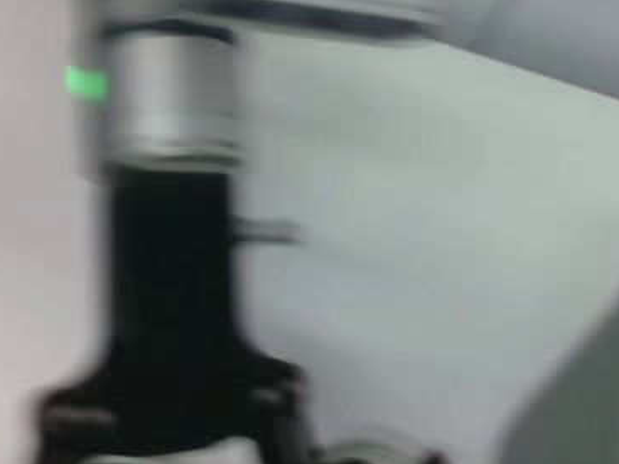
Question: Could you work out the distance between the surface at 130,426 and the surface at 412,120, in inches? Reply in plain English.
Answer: From the surface at 130,426 to the surface at 412,120 it is 13.0 in.

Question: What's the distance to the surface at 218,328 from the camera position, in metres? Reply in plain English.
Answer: The surface at 218,328 has a depth from the camera of 0.357 m.

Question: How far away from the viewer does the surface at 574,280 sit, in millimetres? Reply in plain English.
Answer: The camera sees the surface at 574,280 at a depth of 592 mm.

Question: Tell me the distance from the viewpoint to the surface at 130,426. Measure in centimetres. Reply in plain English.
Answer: The surface at 130,426 is at a depth of 35.5 cm.

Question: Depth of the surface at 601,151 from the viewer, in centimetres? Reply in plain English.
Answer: Along the camera's viewing axis, the surface at 601,151 is 66.1 cm out.

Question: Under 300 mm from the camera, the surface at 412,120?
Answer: no

